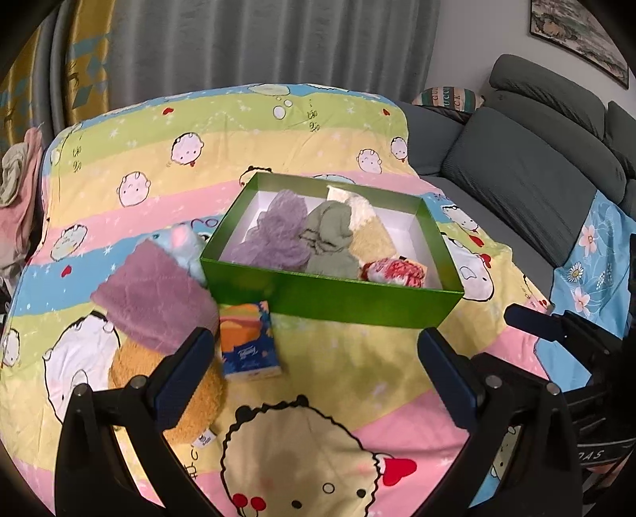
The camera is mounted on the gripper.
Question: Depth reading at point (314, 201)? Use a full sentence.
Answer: Point (314, 201) lies at roughly 36.9 centimetres from the camera.

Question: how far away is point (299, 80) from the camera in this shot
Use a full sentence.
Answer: Relative to the camera, point (299, 80) sits at a depth of 79.5 centimetres.

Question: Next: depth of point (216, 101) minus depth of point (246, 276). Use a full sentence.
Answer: The extra depth of point (216, 101) over point (246, 276) is 19.7 centimetres.

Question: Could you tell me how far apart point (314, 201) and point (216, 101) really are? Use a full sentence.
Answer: The real-world distance between point (314, 201) and point (216, 101) is approximately 33.3 centimetres.

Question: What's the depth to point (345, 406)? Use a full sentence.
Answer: From the lens, point (345, 406) is about 18.9 centimetres away.

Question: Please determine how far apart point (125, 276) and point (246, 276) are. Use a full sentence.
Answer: distance from point (125, 276) to point (246, 276) is roughly 12.0 centimetres

